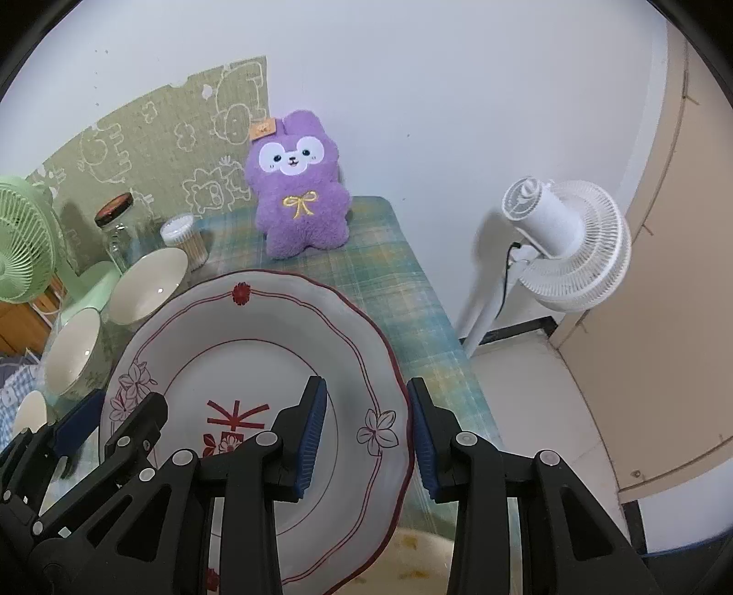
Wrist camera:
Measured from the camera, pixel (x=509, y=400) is 96.9 cm away.
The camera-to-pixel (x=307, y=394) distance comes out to 10.4 cm.
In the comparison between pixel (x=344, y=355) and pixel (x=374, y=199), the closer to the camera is pixel (x=344, y=355).
